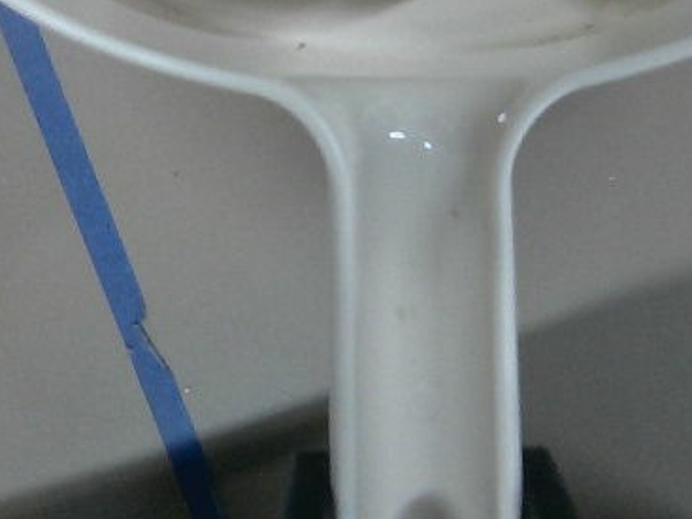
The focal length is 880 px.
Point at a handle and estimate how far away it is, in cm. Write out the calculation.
Location: (425, 395)
Endpoints: (336, 362), (515, 361)
Size in pixels = sqrt((515 - 336)**2 + (362 - 361)**2) = 179 px
Real size ~ 2.8 cm
Depth = focal length * real size / size in pixels = 880 * 2.8 / 179 = 13.8 cm
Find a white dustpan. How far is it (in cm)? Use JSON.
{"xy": [417, 38], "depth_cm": 19.0}
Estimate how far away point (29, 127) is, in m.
0.243
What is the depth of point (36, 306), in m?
0.248
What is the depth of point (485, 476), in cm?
13.5
